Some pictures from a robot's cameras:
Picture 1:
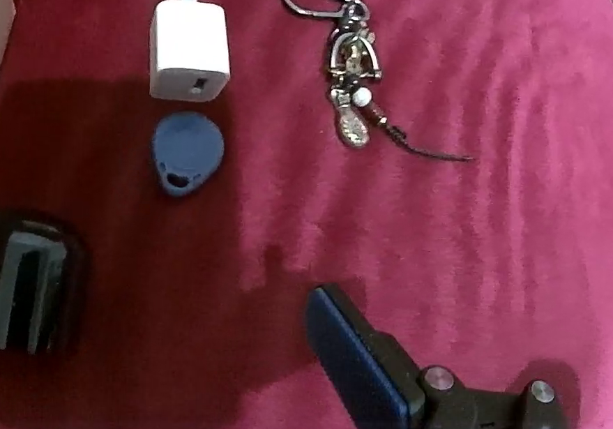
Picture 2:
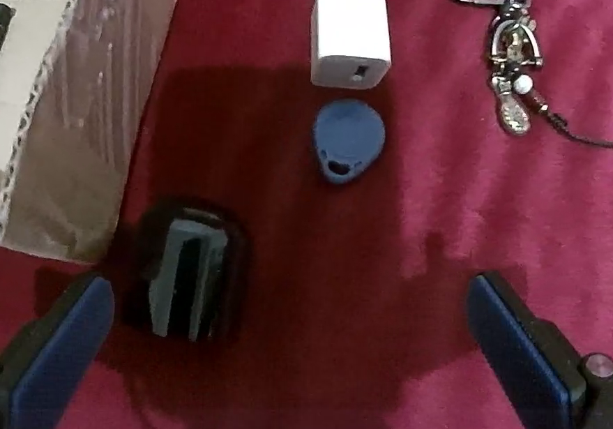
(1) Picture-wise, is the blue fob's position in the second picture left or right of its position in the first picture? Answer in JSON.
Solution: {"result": "right"}
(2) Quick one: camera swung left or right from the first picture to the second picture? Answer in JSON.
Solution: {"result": "left"}
